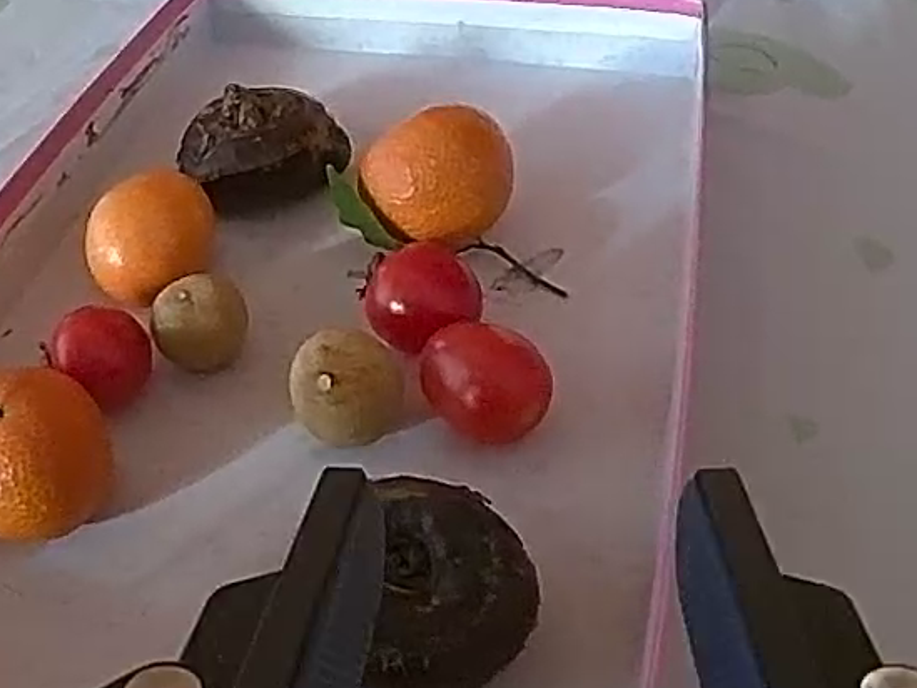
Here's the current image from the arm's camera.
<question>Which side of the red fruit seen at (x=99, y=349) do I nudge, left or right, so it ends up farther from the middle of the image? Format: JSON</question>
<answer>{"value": "right"}</answer>
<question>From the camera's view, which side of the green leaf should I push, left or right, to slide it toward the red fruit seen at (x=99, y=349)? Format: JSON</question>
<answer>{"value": "right"}</answer>
